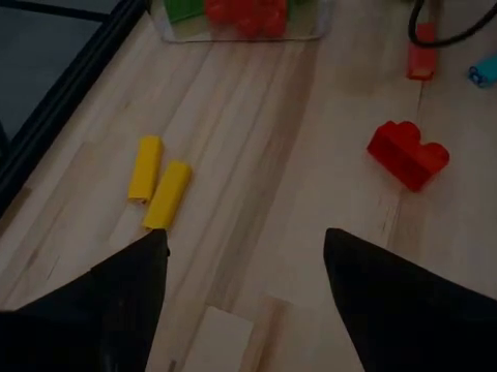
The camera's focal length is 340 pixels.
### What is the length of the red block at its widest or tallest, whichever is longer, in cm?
approximately 6.4 cm

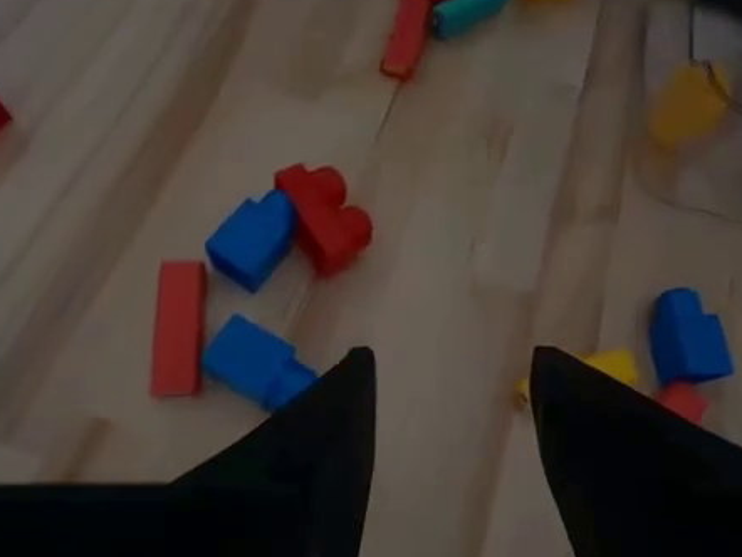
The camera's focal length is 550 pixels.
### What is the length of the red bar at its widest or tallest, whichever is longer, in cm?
approximately 7.7 cm

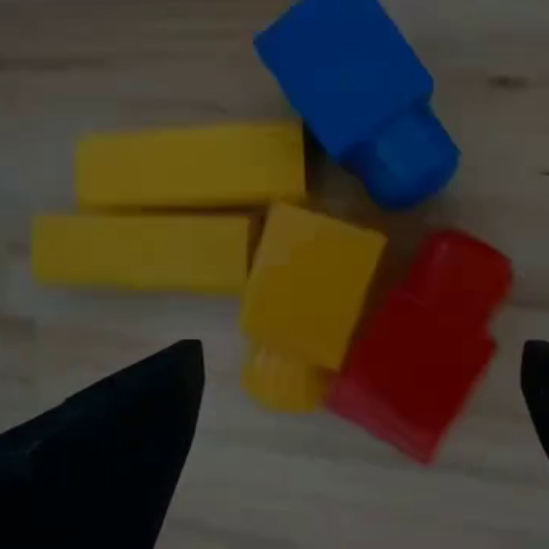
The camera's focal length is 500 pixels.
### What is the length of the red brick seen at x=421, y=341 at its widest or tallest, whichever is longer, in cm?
approximately 5.8 cm

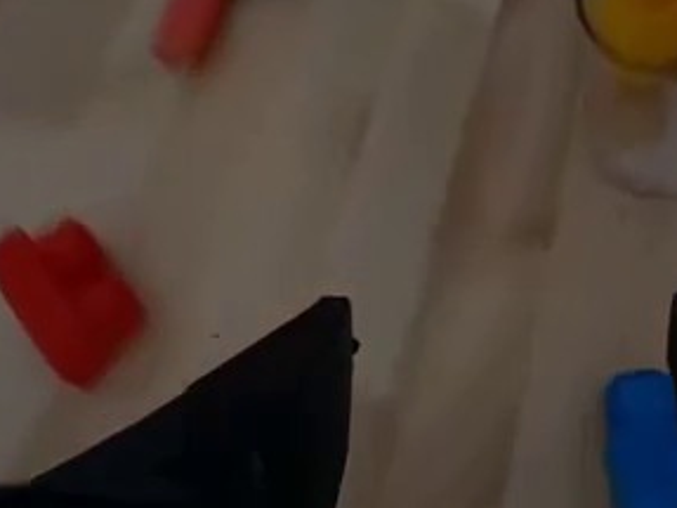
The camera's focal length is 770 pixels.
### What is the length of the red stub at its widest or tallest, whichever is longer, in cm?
approximately 6.5 cm

